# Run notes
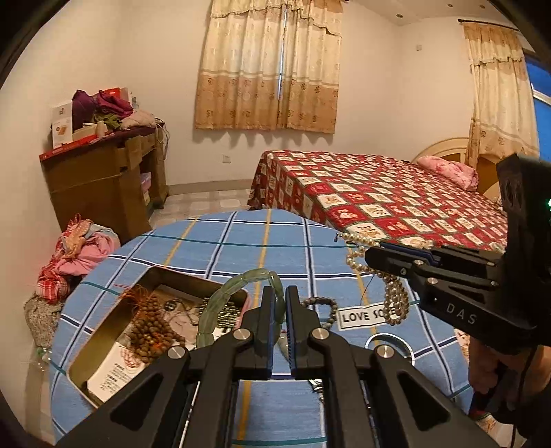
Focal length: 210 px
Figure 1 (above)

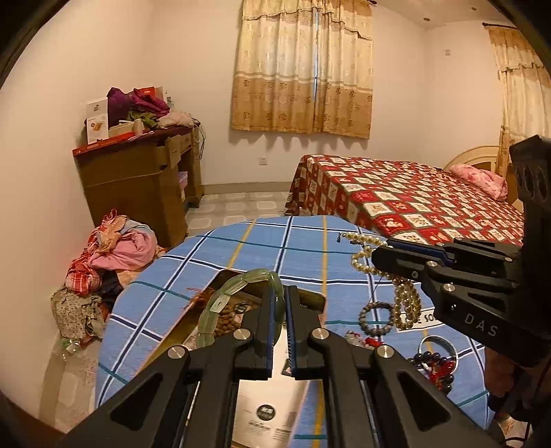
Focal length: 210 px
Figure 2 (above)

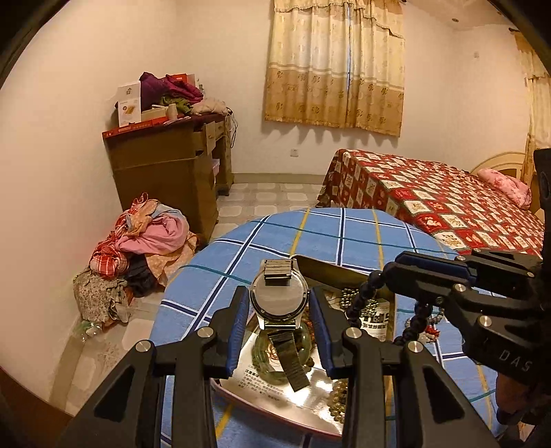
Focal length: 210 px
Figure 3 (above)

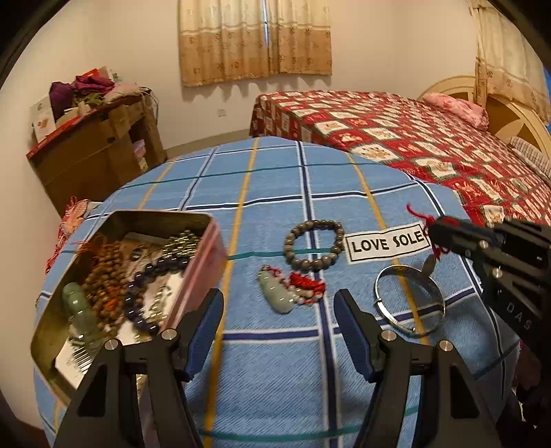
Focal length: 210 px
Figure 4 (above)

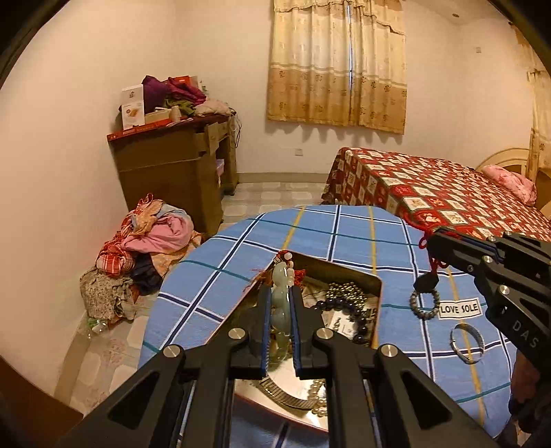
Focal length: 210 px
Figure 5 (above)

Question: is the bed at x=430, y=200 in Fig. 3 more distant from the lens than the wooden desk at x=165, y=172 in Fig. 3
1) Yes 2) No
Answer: 2

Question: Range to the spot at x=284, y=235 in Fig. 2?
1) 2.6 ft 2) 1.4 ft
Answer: 2

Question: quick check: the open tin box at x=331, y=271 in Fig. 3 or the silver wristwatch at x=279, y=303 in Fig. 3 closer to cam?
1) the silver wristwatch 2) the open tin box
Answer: 1

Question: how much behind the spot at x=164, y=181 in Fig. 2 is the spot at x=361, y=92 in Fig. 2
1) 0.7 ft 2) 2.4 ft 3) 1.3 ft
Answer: 2

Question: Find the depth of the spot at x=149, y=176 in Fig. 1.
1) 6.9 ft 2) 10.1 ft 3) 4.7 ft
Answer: 3

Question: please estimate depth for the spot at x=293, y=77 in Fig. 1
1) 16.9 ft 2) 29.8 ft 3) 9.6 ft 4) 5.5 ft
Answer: 4

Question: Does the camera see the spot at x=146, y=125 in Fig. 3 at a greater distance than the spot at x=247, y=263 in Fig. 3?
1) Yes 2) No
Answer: 1

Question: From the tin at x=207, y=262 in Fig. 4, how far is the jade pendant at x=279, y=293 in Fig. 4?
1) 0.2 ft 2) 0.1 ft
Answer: 1

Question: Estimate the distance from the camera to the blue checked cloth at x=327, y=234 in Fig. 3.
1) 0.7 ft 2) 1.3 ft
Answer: 2

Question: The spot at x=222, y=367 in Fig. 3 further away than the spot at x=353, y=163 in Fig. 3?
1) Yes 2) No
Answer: 2

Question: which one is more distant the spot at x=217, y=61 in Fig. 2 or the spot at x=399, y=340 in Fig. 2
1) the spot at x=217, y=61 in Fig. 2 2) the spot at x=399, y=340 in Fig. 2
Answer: 1

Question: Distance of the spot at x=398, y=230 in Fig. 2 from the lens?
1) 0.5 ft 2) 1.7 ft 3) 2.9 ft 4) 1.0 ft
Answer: 2

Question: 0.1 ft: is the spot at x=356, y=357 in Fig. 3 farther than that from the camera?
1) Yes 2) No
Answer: 1

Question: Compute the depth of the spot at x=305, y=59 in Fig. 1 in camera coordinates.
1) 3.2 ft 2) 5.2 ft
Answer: 2

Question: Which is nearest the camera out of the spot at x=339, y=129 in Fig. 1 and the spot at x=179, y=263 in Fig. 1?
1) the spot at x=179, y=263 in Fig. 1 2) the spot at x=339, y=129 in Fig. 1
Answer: 1

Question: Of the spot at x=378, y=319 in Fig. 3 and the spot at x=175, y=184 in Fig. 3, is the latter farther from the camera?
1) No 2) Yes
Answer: 2

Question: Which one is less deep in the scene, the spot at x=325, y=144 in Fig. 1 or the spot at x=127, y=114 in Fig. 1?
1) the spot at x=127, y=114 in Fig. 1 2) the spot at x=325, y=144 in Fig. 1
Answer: 1

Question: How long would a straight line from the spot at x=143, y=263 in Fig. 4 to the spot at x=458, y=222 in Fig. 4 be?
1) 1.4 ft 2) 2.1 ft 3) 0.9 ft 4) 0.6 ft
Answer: 3

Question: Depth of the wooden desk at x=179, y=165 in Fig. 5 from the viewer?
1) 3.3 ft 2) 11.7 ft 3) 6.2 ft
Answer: 1

